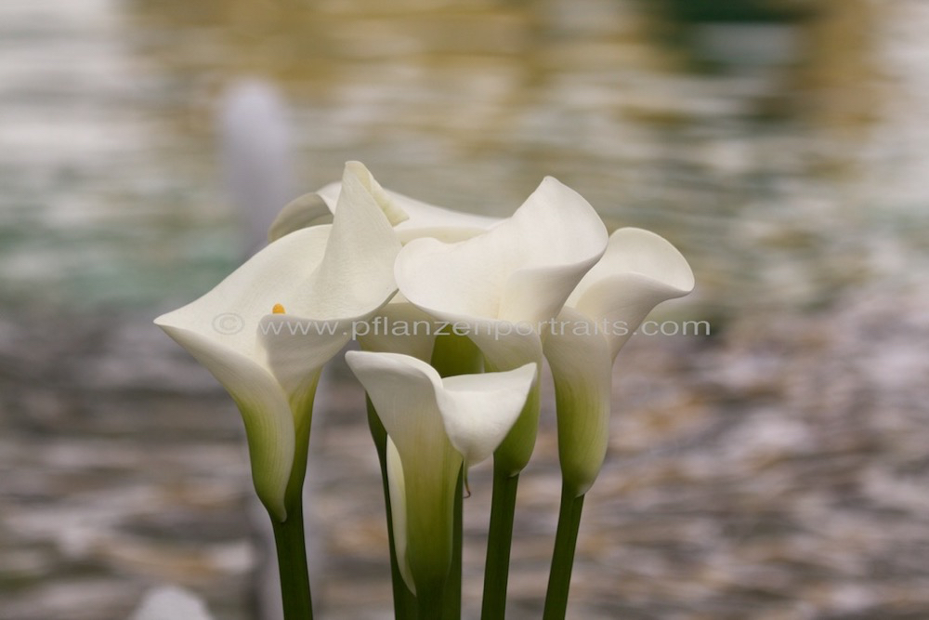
Depth reading at the white petal at column 416, row 455, in centimetres? Tell me briefly. The white petal at column 416, row 455 has a depth from the camera of 59.4 centimeters.
